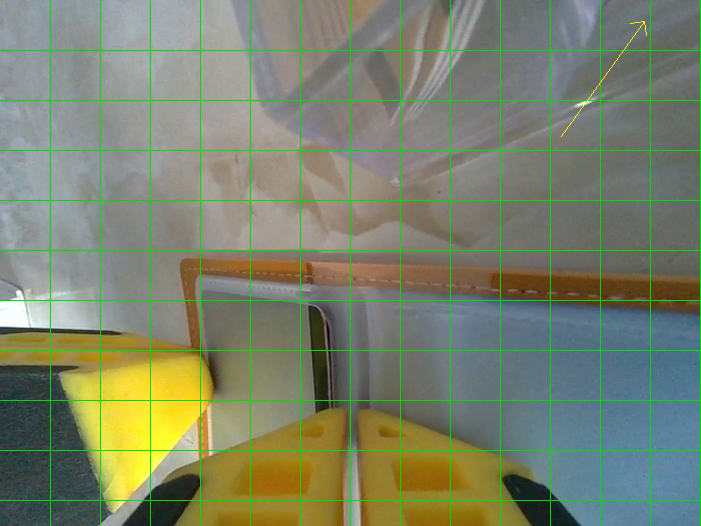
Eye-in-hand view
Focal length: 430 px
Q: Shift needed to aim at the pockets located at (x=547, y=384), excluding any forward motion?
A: Move 0.033 m right and 0.023 m up to align with the pockets located at (x=547, y=384).
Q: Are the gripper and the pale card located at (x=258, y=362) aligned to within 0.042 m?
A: yes
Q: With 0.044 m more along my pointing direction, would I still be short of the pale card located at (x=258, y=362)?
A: no
